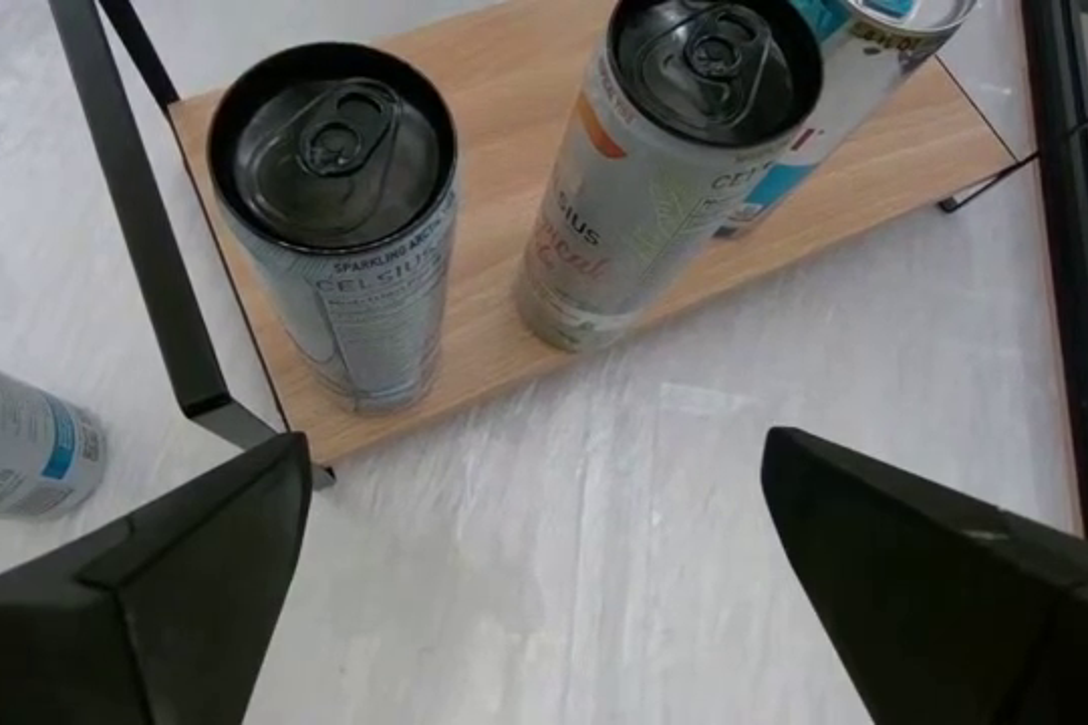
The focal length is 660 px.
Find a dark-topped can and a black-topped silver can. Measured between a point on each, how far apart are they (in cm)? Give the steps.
Dark-topped can: pixel (704, 73), depth ≈ 15.8 cm
Black-topped silver can: pixel (331, 133), depth ≈ 14.6 cm
Offset across the image ≈ 8.9 cm
Depth offset = 15.8 - 14.6 = 1.2 cm
Straight-line distance = √(offset across the image² + depth offset²) = √(8.9² + 1.2²) = 9.0 cm
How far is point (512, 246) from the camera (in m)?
0.306
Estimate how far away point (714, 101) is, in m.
0.158
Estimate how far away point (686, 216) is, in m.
0.182
